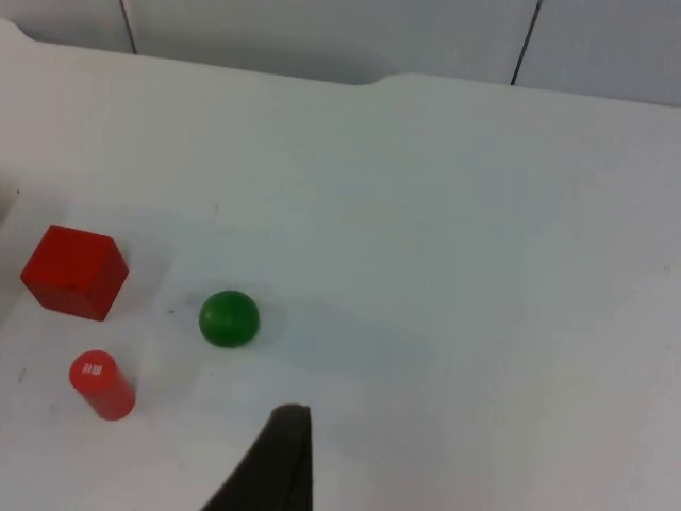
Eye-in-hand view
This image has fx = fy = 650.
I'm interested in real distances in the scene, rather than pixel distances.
- est. distance the spot at (562,70) to the spot at (435,377): 13.9 inches
- est. distance the spot at (131,338) to the spot at (565,265): 14.0 inches
- est. distance the spot at (570,328) to the spot at (594,232): 4.1 inches
- the spot at (565,265) z distance from camera: 21.6 inches
